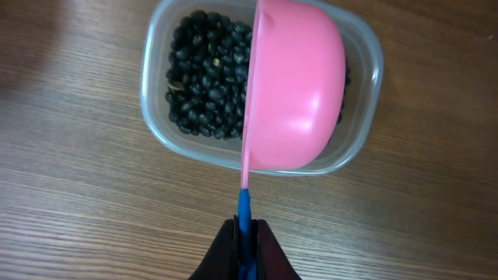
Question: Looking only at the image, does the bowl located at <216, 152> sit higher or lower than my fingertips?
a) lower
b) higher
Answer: b) higher

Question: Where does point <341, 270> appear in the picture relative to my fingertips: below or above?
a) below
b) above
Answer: a) below

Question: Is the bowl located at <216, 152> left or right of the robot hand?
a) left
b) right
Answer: a) left

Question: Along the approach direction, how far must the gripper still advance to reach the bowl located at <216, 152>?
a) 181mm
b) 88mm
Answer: b) 88mm

